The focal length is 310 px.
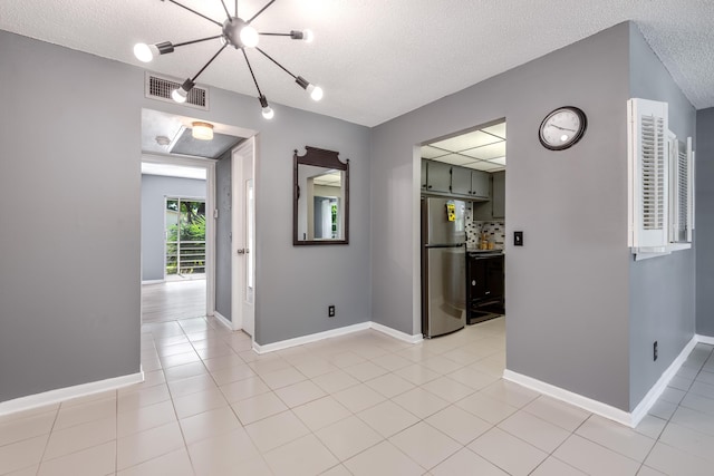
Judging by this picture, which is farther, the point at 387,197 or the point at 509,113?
the point at 387,197

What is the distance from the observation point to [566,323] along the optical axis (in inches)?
86.9

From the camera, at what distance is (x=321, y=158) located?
351cm

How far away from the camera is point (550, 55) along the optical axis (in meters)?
2.29

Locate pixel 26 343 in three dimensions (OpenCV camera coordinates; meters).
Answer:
(-2.26, 0.72, 2.12)

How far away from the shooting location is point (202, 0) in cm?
179

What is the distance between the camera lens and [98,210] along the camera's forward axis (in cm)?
236

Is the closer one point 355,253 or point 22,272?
point 22,272

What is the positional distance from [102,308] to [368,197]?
112 inches

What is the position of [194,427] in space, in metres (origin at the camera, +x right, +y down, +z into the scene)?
(-1.00, 1.17, 1.91)

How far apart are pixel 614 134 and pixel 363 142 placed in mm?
2539

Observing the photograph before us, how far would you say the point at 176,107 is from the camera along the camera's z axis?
2658mm

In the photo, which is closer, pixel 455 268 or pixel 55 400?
pixel 55 400

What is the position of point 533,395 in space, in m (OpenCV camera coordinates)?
(1.32, 1.17, 2.30)

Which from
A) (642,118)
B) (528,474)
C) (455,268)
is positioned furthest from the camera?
(455,268)

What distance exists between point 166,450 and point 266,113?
2.14 meters

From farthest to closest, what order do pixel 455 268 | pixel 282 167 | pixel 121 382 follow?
pixel 455 268 > pixel 282 167 > pixel 121 382

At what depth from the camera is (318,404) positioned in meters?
2.18

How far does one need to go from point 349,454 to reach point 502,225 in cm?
487

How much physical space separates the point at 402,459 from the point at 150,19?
2987 mm

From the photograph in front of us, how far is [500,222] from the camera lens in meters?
5.48

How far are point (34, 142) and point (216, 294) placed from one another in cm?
286

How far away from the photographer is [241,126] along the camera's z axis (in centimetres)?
299
